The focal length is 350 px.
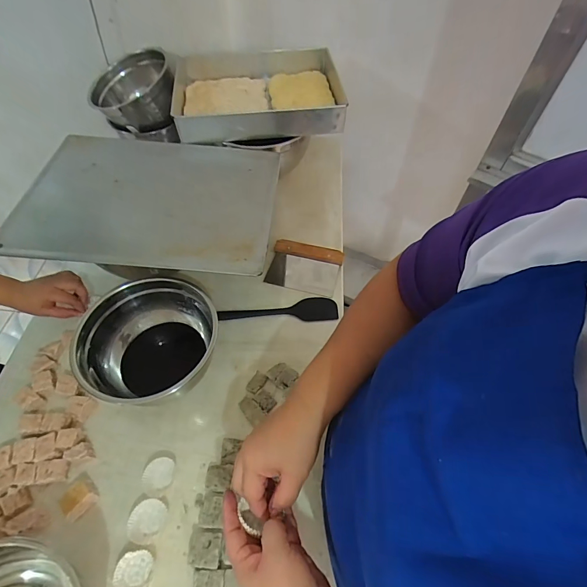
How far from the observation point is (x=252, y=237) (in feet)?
2.002

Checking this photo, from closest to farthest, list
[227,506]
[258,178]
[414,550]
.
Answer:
1. [414,550]
2. [227,506]
3. [258,178]

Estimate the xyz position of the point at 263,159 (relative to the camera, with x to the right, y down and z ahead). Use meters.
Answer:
(-0.063, -0.283, 0.745)

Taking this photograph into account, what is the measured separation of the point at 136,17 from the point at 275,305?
74.5cm

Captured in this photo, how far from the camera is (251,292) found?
71.6 centimetres

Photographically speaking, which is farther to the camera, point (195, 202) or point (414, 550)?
point (195, 202)

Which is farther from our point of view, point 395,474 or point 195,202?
point 195,202

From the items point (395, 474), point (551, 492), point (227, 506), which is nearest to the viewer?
point (551, 492)

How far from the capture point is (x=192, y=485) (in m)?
0.527

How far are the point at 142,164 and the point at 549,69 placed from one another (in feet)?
2.286

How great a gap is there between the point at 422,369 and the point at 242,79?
89.6cm

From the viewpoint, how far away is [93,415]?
577mm

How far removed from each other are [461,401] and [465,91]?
3.666 feet

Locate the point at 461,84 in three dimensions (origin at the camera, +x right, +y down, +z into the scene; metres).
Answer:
(0.468, -0.582, 0.985)

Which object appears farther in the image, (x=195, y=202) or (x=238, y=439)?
(x=195, y=202)

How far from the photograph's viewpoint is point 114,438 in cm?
57.1

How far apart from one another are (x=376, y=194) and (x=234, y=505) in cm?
111.0

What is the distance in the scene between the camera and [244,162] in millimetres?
746

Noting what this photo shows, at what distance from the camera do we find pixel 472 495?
18.9cm

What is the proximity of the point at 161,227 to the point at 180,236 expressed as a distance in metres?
0.042

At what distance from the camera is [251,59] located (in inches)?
33.89

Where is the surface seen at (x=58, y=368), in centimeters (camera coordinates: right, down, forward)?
(-41.1, 13.1, 62.0)

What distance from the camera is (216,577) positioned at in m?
0.449
